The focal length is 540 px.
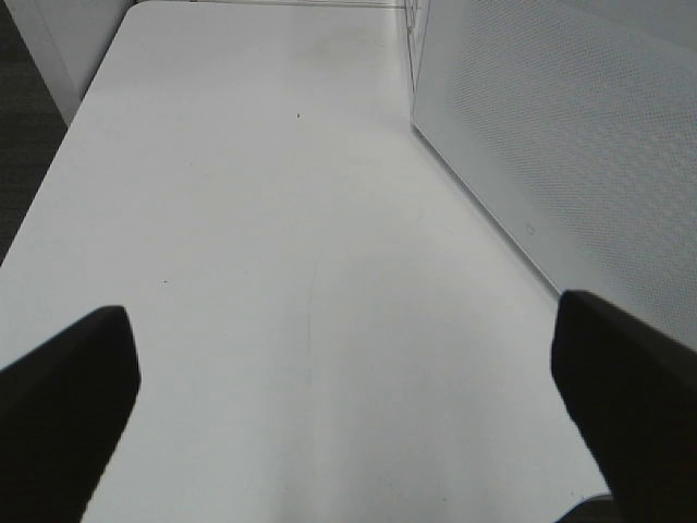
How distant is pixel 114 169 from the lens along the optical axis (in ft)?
1.689

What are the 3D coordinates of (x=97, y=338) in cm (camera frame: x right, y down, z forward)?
(-4.8, 1.9, 10.4)

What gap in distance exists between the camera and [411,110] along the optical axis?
0.556 metres

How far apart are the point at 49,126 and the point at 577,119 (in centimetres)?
181.7

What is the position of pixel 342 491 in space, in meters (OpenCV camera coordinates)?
(-0.003, 0.159, 0.338)

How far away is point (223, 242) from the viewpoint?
0.462 meters

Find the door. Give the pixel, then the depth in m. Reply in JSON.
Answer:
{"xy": [566, 165], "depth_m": 0.368}

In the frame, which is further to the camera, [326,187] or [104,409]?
[326,187]

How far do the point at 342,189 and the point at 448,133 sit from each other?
110mm

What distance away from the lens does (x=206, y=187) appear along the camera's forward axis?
1.649ft

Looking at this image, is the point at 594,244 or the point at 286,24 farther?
the point at 286,24

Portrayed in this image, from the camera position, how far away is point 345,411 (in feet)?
1.216

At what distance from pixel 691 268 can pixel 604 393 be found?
0.246m

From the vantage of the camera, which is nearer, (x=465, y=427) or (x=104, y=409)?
(x=104, y=409)

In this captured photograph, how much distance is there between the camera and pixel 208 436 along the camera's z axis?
358 mm

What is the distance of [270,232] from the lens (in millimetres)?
470

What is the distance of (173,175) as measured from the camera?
511 millimetres

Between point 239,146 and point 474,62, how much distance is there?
242mm
